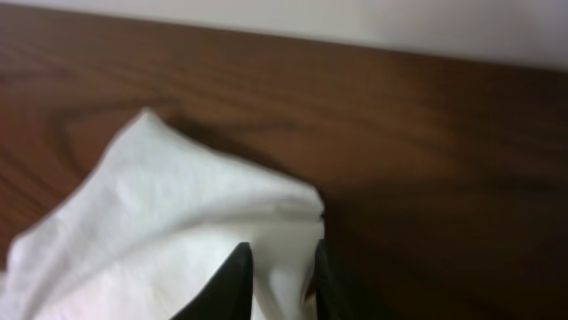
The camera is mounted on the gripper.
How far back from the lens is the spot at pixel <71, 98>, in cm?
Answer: 21.4 cm
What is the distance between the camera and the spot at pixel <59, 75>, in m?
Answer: 0.229 m
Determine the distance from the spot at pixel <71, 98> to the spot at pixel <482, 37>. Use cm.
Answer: 27.1 cm
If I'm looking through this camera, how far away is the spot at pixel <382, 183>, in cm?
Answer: 14.0 cm
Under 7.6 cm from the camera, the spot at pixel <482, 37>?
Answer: no
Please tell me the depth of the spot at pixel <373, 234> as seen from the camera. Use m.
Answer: 0.131 m
